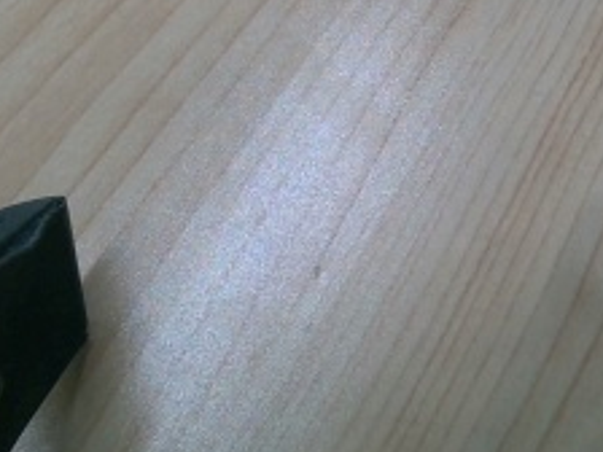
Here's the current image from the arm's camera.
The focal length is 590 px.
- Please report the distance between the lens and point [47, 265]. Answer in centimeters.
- 7.7 cm
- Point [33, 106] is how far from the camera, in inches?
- 4.5 in
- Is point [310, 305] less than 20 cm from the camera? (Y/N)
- Y
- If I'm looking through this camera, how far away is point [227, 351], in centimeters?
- 9.6 cm
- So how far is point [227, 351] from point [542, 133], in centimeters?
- 7.0 cm
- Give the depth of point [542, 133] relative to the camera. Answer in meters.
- 0.109 m
